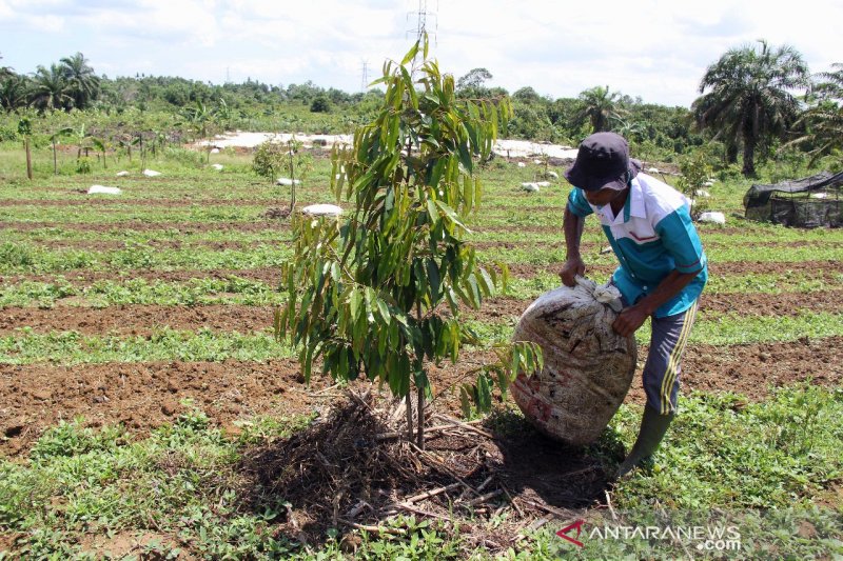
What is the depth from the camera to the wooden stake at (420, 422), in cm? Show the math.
Opposite edges: (420, 388), (420, 448)
True size across the view ≈ 33.0 cm
Size in the image = 448 − 388 = 60 px
Focal length ≈ 660 px
Distance = focal length × true size ÷ size in the image = 660 × 33.0 ÷ 60 = 363.0 cm
